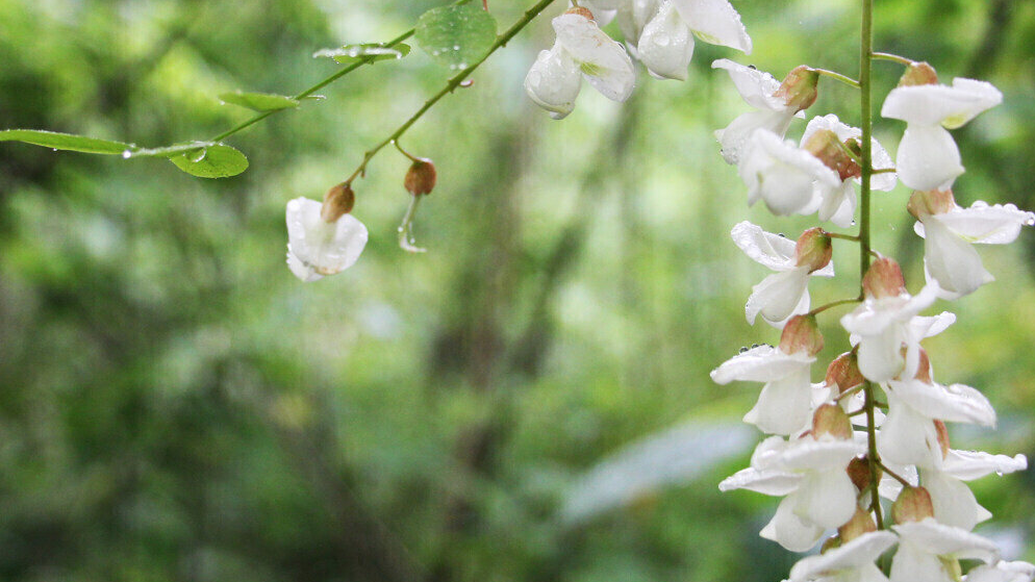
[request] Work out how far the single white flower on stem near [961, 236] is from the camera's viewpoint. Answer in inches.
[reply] 8.9 inches
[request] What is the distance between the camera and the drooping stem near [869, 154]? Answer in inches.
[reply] 8.2 inches
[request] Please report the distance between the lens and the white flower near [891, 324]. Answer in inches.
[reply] 8.2 inches
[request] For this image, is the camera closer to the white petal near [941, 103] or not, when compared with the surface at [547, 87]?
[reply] Yep
